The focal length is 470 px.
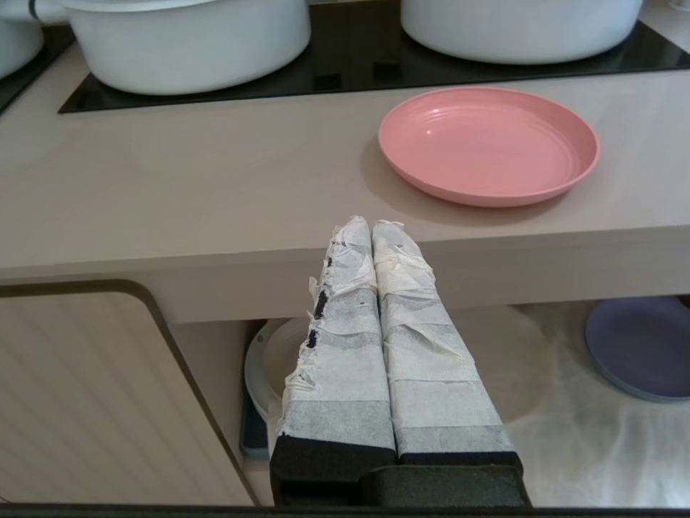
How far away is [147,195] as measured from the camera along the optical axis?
45.2 centimetres

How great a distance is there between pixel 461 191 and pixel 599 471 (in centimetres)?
59.0

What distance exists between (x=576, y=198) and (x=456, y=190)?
0.113m

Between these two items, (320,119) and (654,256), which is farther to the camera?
(320,119)

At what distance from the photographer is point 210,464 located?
2.172ft

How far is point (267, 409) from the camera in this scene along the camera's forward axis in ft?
2.406

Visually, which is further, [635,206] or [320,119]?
[320,119]

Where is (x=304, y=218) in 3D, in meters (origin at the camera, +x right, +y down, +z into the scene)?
(-0.036, -0.036, 0.414)

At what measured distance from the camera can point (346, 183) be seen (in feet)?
1.466

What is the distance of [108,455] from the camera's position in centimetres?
64.1

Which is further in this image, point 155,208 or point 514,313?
point 514,313

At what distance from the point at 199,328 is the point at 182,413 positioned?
4.24 inches

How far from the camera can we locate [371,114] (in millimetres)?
540

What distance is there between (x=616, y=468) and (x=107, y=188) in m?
0.814

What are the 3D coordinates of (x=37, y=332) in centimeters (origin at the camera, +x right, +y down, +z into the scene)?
(-30.4, 7.3, 45.0)

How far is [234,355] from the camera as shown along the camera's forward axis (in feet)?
2.363

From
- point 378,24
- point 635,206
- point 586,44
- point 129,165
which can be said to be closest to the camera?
point 635,206

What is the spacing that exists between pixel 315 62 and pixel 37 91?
15.32 inches

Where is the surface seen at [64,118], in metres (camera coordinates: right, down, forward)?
(-0.352, -0.176, 0.576)

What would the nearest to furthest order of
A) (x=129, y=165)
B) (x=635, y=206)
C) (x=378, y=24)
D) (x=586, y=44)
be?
(x=635, y=206) < (x=129, y=165) < (x=586, y=44) < (x=378, y=24)

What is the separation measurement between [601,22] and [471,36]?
0.489 feet

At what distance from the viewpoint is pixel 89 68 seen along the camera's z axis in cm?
67.9

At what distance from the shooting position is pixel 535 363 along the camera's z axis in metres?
0.769
